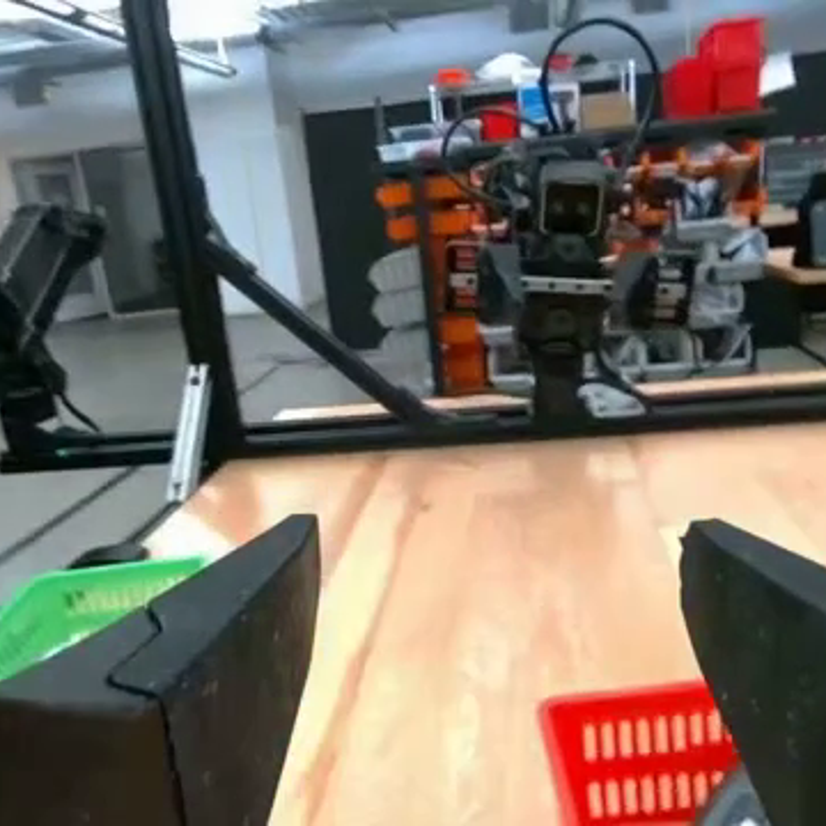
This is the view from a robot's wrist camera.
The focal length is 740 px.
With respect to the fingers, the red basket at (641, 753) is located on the right.
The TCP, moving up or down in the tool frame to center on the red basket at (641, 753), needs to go 17 cm down.
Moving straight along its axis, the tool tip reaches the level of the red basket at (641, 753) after 13 cm.
